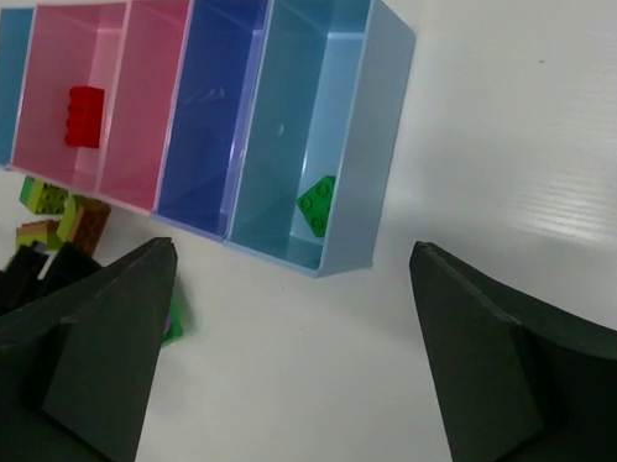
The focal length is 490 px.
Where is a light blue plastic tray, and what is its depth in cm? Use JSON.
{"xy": [336, 57], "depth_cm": 36.2}
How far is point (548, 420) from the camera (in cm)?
7.0
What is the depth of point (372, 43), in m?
0.28
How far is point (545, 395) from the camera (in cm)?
7.1
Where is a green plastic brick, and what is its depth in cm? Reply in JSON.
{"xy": [315, 201], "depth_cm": 34.1}
